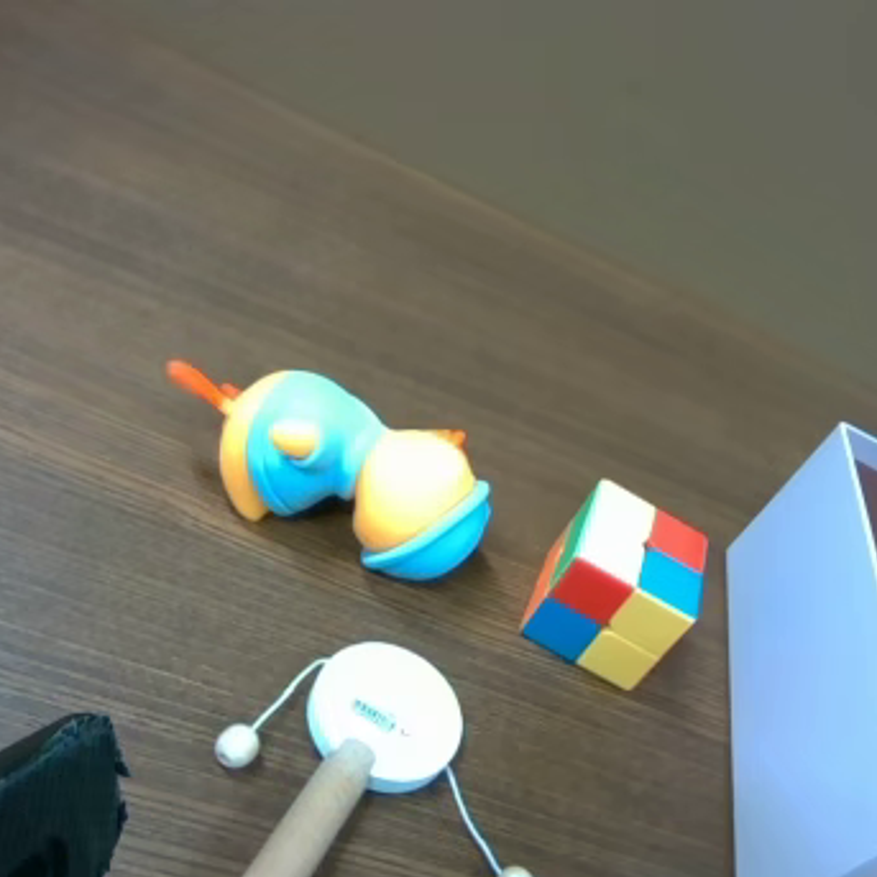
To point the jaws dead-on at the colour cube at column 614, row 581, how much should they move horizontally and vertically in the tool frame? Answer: Right 1.3 in, down 3.7 in.
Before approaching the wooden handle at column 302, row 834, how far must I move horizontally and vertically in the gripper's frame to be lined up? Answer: Left 2.2 in, down 4.5 in.
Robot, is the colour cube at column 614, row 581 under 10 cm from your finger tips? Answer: No.
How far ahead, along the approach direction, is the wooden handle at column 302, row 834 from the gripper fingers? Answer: 3.2 in.
